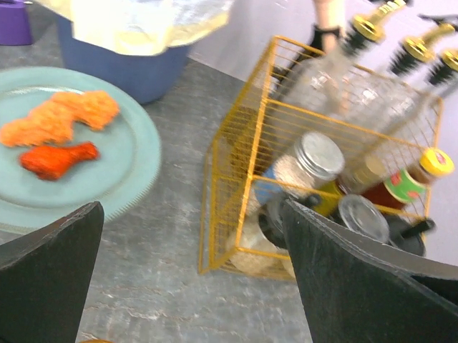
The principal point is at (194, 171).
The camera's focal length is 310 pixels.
What are the components, in cm, of the vector that starts at the fingertips and ends at the sauce bottle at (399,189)? Use camera axes x right, y down, z forward.
=> [25.6, 0.5, 23.2]
How is the food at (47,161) positioned relative to the camera? Give its x, y, z in cm, where the axes are x right, y down, z forward.
=> [-13.3, -1.0, 27.8]
